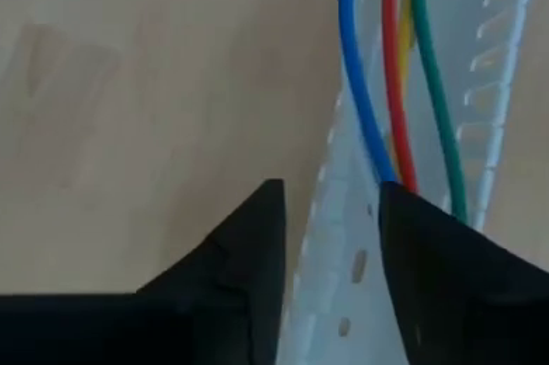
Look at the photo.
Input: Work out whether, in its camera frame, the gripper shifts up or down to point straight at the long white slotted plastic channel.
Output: down
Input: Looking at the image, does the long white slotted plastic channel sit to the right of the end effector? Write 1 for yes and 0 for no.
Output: 1
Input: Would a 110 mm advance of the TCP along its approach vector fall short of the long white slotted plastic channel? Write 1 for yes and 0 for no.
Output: 0
